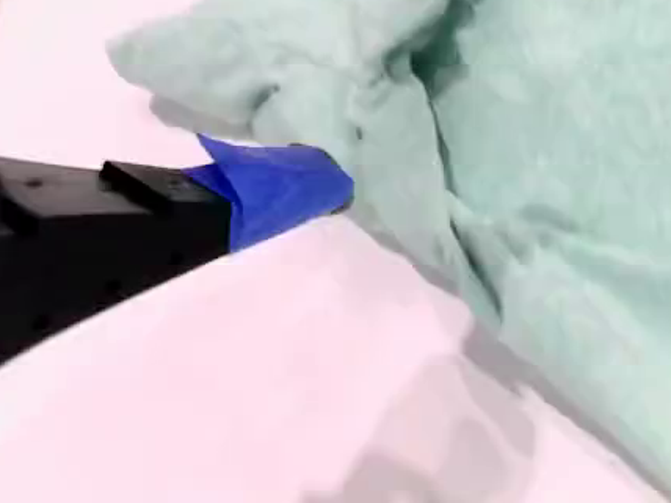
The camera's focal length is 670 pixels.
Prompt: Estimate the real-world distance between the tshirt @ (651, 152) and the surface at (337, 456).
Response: around 10.7 cm

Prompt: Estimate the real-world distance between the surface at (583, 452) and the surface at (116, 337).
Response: around 15.8 cm

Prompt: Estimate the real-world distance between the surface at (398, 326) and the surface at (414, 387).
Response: around 1.6 cm

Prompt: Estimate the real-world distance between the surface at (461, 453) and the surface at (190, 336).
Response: around 9.9 cm

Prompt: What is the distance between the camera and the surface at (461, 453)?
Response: around 15.0 cm

